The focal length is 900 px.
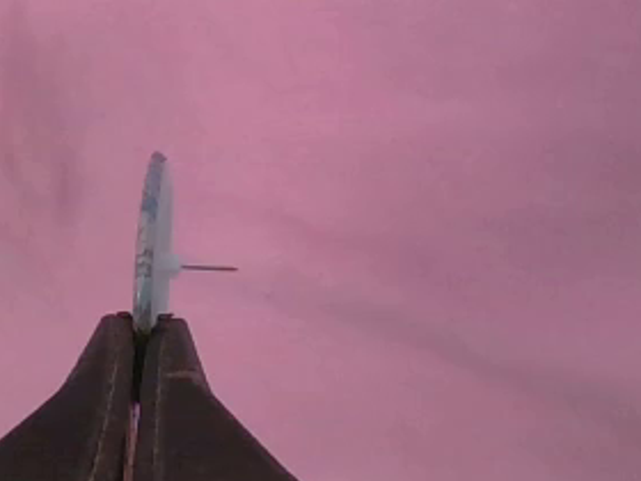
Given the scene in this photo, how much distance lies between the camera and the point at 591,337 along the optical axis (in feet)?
0.814

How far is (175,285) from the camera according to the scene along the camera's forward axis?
25.6cm

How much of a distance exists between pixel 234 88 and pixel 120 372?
0.138m

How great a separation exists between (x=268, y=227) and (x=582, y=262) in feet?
0.268

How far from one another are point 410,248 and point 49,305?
10.8 centimetres

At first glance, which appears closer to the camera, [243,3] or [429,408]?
[243,3]

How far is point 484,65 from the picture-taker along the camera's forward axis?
0.233 meters

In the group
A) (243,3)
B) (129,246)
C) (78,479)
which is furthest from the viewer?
(129,246)

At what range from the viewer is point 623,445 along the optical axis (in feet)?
0.838

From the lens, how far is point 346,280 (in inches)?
9.87

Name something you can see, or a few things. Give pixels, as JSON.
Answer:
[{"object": "brooch", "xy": [154, 237]}]

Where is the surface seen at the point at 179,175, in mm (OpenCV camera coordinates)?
(-40, -18, 248)

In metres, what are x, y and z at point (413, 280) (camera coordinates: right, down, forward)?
(0.024, 0.011, 0.249)

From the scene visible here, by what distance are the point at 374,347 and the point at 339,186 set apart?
0.046 meters

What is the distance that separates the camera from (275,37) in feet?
0.772

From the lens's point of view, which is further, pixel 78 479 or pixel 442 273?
pixel 442 273

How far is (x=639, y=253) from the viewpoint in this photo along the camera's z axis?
241mm

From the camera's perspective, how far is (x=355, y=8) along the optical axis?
0.760 ft
